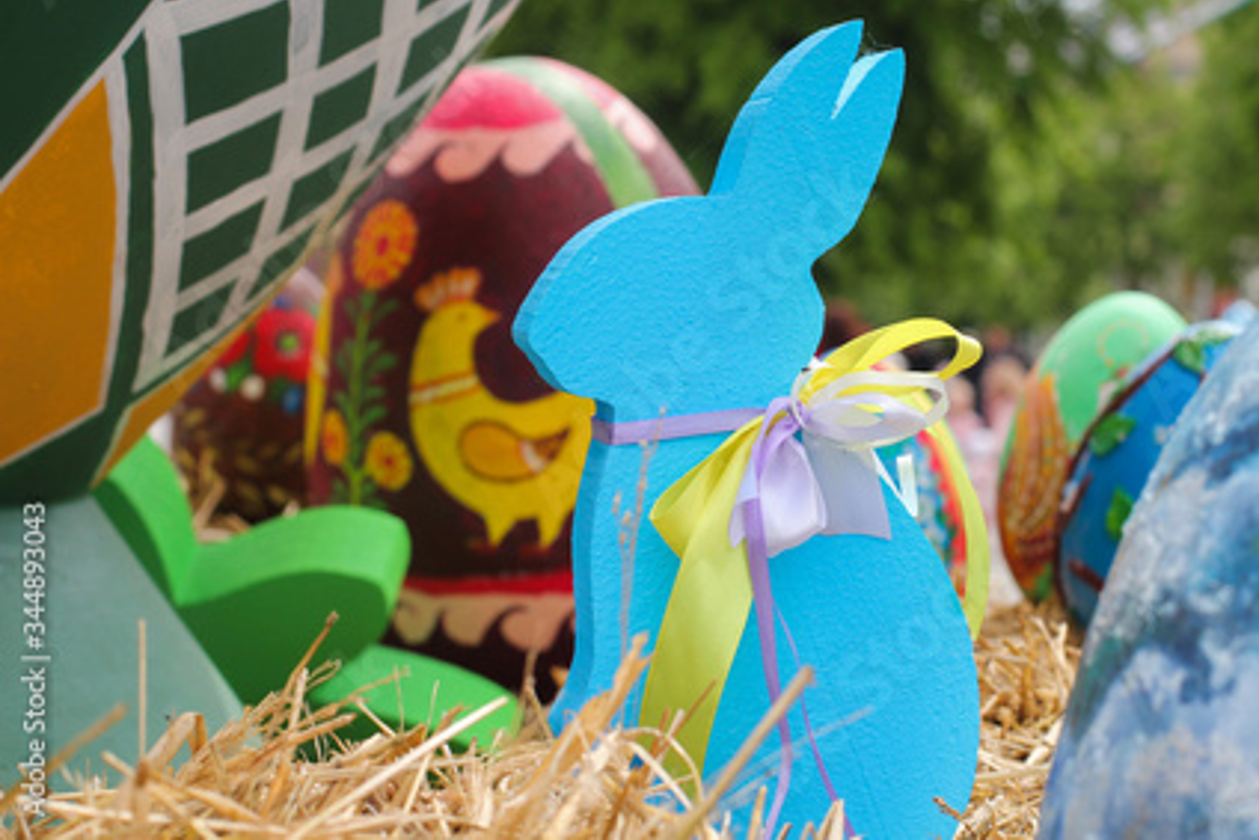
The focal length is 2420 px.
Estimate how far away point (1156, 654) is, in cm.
99.6
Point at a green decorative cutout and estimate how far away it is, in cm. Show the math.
Position in the image: (259, 574)
Edge pixels: (96, 497), (390, 618)
Span in the image = sqrt((390 - 96)**2 + (618 - 497)**2) = 318 px
Real span ~ 21.3 cm
Distance from the camera = focal length * real span / span in the image = 2420 * 21.3 / 318 = 162.1 cm
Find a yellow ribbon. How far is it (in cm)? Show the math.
Position in the image: (723, 562)
Edge pixels: (639, 716), (948, 325)
Span in the image = sqrt((948 - 639)**2 + (716 - 325)**2) = 498 px
Real span ~ 26.2 cm
Distance from the camera = focal length * real span / span in the image = 2420 * 26.2 / 498 = 127.3 cm
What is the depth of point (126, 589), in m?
1.455
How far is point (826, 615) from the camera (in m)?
1.310
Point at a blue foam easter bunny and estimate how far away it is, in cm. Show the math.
Position in the image: (746, 351)
Edge pixels: (764, 78), (859, 832)
Span in the image = sqrt((859 - 764)**2 + (832 - 78)**2) = 760 px
Real span ~ 41.1 cm
Distance from the camera = focal length * real span / span in the image = 2420 * 41.1 / 760 = 130.9 cm
